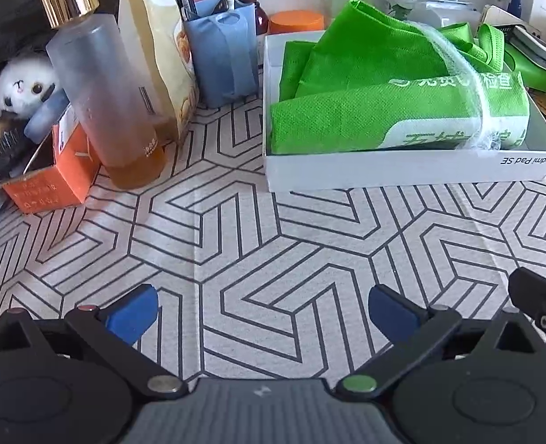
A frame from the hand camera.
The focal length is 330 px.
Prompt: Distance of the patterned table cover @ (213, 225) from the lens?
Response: Around 23.9 cm.

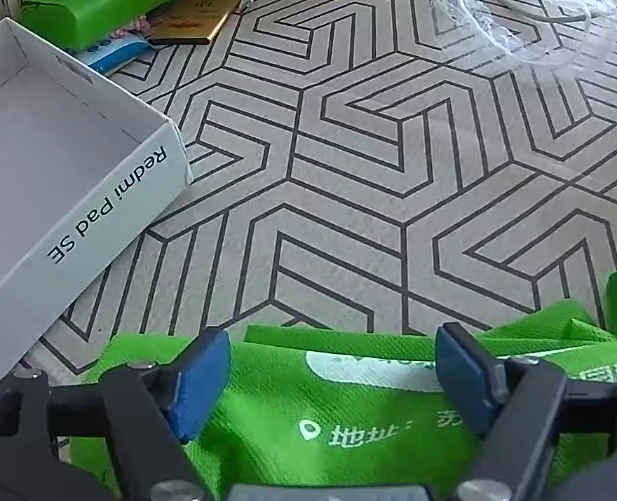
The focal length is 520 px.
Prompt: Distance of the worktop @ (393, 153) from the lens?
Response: Around 24.3 cm.

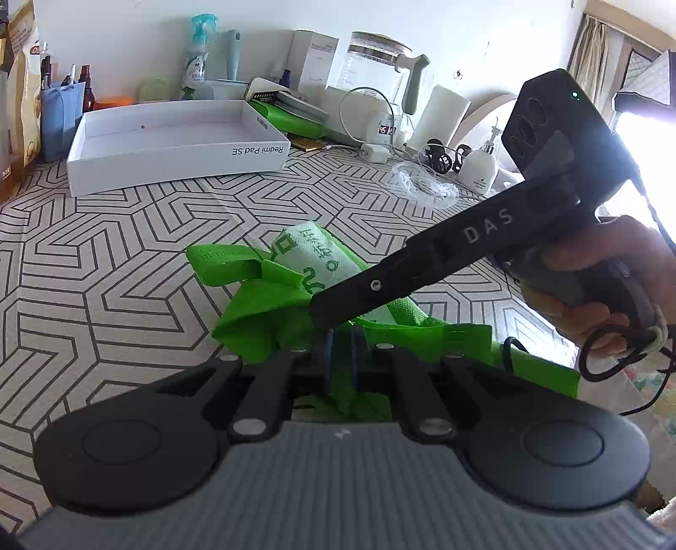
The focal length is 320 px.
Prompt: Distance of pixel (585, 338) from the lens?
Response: Around 14.2 cm.

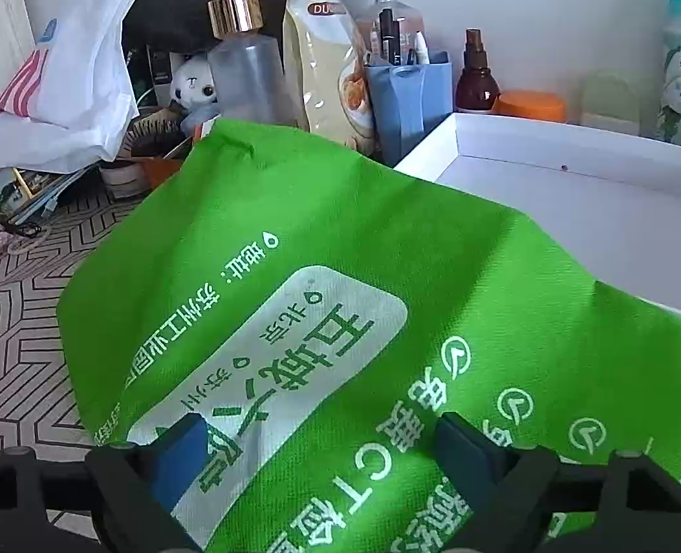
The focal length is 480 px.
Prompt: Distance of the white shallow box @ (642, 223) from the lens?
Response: Around 28.7 cm.

